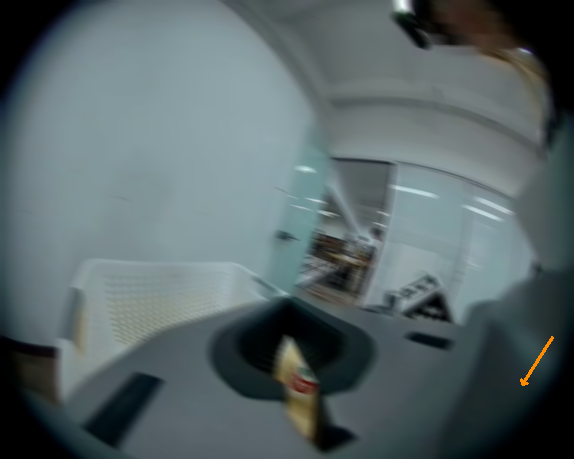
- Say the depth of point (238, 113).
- 67.0 cm.
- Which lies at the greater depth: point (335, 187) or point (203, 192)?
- Point (335, 187).
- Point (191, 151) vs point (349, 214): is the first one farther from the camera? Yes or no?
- No.
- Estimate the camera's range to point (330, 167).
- 181.7 cm.
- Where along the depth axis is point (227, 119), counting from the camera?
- 63.8 cm.
